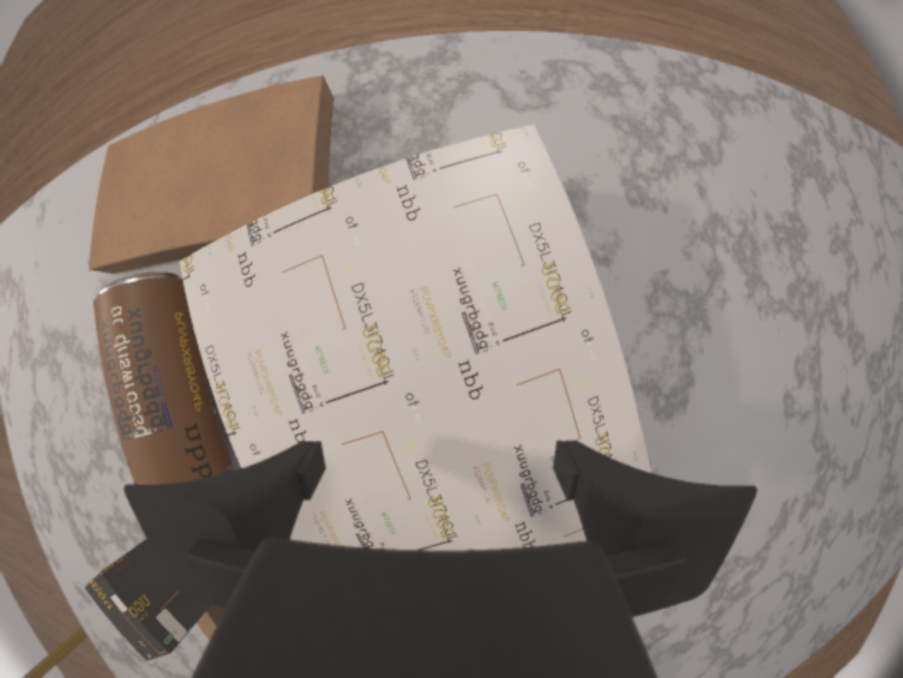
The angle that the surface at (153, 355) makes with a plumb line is 43 degrees.
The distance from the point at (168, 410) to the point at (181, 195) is 12.8 centimetres.
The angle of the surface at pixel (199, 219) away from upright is 90 degrees.
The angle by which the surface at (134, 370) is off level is 25 degrees.
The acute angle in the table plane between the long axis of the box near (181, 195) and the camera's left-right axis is 3 degrees.
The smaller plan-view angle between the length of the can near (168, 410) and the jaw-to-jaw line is 76 degrees.
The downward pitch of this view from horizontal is 88 degrees.
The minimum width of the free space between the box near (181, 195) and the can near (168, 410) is 1.6 centimetres.
